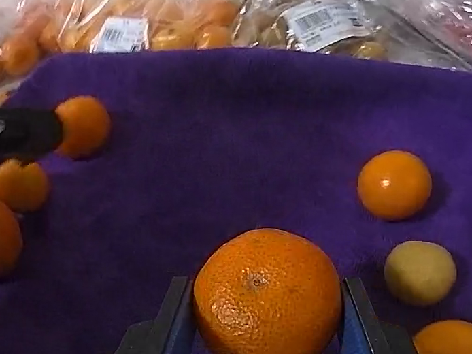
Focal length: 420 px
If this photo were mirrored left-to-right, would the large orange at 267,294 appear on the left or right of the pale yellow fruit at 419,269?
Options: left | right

right

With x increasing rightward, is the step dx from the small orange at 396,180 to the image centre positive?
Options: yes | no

no

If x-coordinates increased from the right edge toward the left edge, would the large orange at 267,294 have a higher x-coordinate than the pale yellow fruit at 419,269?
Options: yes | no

yes

